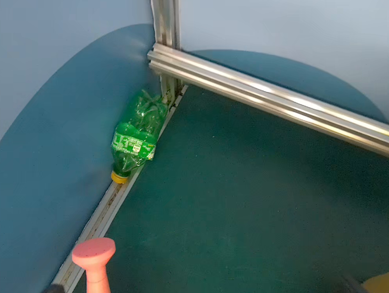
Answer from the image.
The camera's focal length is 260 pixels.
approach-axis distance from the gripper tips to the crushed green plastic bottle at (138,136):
12.4 in
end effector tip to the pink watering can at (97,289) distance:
8.3 in
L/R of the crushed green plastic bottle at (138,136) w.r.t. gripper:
left
